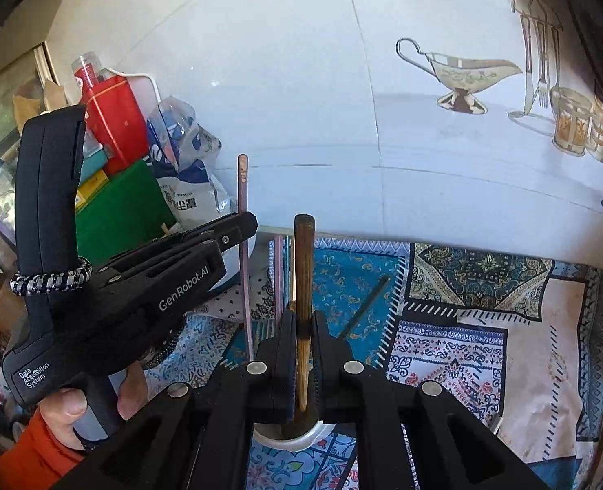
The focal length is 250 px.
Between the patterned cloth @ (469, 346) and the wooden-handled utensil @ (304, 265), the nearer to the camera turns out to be the wooden-handled utensil.
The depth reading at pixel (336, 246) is 39.6 cm.
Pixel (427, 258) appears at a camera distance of 33.5 cm.
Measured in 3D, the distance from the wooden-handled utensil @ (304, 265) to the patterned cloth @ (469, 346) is 30.1 cm.
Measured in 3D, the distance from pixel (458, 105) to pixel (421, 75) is 4.8 cm.
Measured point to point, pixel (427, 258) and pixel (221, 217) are 29.2 cm apart.
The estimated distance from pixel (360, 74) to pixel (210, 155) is 20.0 cm.
